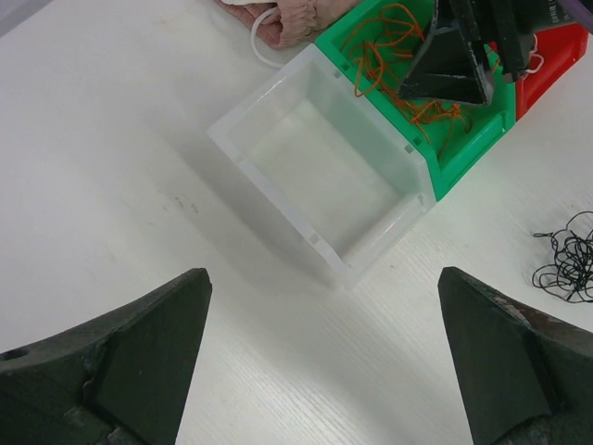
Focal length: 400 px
1. How far into the scene is the surface at (x=569, y=59), counting from the camera?
(A) 39.8 centimetres
(B) 85.8 centimetres
A
2. Guess how far the surface at (x=38, y=350) is from the lens.
(A) 16.5 centimetres
(B) 8.0 centimetres
(C) 34.0 centimetres
B
3. What's the camera's distance to the surface at (x=337, y=119)?
(A) 8.6 centimetres
(B) 39.0 centimetres
(C) 18.3 centimetres
(D) 4.0 centimetres
B
4. checking depth order, the surface at (x=480, y=64) or the surface at (x=273, y=349) nearer the camera?
(A) the surface at (x=273, y=349)
(B) the surface at (x=480, y=64)
B
5. What is the depth value of the surface at (x=128, y=54)?
(A) 27.0 centimetres
(B) 42.0 centimetres
B
6. What is the Euclidean distance between the surface at (x=128, y=54) and the surface at (x=337, y=119)?
(A) 22.4 centimetres
(B) 12.3 centimetres
A
7. Give me the range from the camera to the surface at (x=296, y=31).
(A) 39.1 centimetres
(B) 12.8 centimetres
(C) 7.3 centimetres
(D) 22.4 centimetres
A
8. Distance between the surface at (x=38, y=350) and the surface at (x=273, y=349) please
(A) 32.1 centimetres
(B) 56.2 centimetres
A
